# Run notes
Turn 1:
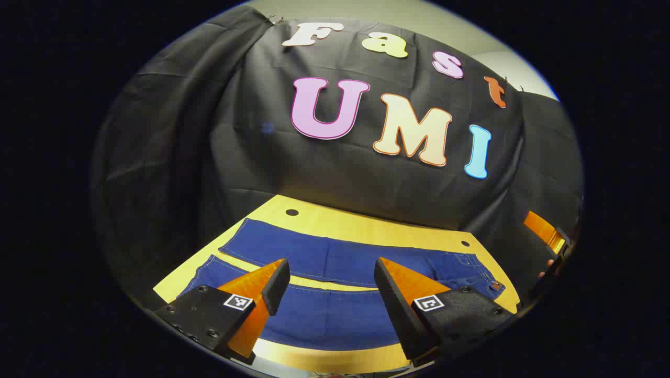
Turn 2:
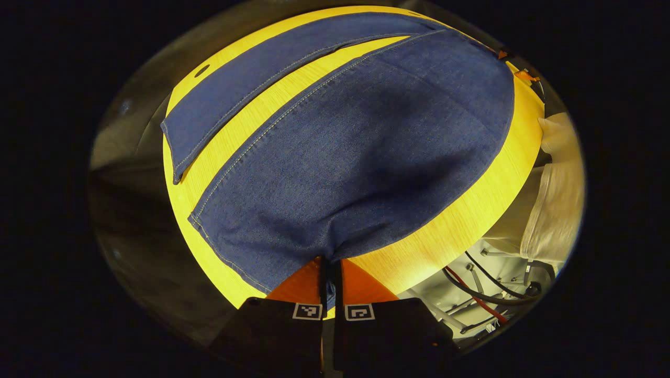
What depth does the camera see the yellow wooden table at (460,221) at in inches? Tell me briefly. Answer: The yellow wooden table at (460,221) sits about 4.5 inches away.
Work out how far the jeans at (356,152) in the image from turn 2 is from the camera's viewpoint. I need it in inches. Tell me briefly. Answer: Estimated at 4.9 inches.
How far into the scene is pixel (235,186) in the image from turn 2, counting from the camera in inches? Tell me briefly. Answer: I'd say 5.4 inches.
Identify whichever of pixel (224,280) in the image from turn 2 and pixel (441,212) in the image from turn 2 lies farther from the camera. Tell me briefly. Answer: Pixel (224,280) in the image from turn 2 is the more distant one.
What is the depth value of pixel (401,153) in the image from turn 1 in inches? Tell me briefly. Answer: 19.8 inches or so.
